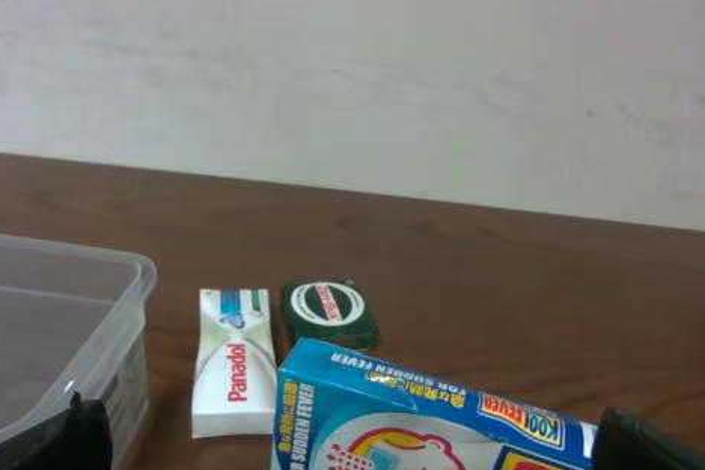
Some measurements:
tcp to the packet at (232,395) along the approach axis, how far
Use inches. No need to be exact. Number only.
6
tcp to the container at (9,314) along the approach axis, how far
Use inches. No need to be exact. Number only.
7
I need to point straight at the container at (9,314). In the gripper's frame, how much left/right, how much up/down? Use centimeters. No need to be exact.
21 left, 8 down
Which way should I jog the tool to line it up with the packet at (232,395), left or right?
left
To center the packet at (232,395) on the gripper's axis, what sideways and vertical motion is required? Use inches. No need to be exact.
3 left, 4 down
